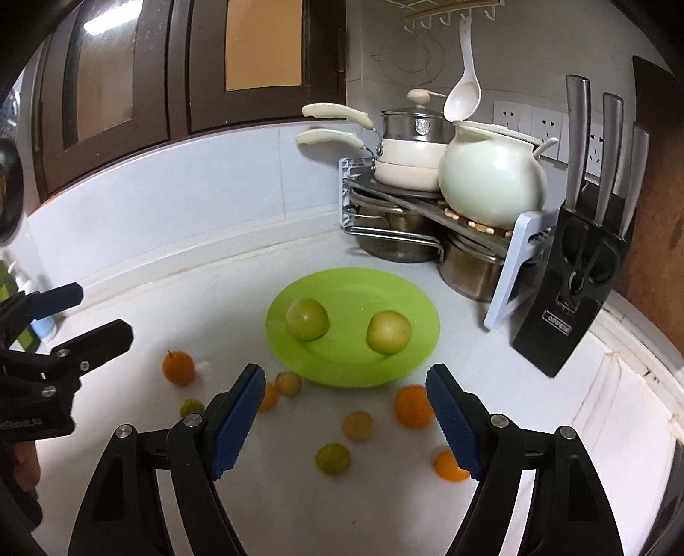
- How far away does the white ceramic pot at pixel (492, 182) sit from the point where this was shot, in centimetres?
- Maybe 24.8 centimetres.
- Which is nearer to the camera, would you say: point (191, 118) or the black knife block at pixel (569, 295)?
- That's the black knife block at pixel (569, 295).
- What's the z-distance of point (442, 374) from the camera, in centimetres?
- Its depth is about 9.7 centimetres.
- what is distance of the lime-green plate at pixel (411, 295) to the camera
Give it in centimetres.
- About 36.7 centimetres.
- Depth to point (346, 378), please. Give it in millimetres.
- Somewhere near 257 millimetres.
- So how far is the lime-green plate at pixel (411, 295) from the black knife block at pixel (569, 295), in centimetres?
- Best guess: 21.8 centimetres.
